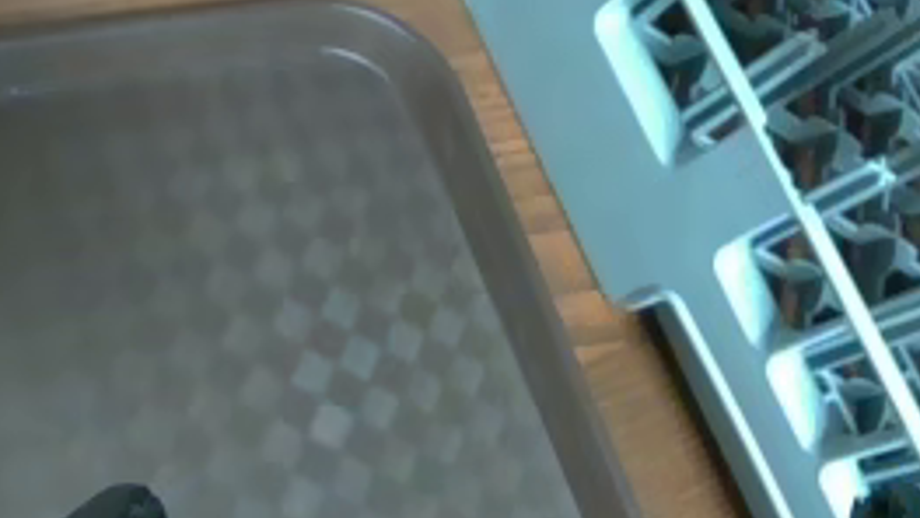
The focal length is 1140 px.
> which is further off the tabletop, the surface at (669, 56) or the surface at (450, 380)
The surface at (669, 56).
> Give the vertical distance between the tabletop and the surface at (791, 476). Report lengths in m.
Roughly 0.044 m.
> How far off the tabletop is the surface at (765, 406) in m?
Roughly 0.049 m.
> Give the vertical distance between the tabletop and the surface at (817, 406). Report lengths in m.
Roughly 0.062 m.
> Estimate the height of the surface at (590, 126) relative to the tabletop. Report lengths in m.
Roughly 0.035 m.
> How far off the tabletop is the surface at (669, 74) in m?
Roughly 0.073 m.
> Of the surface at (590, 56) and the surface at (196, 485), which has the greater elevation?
The surface at (590, 56).
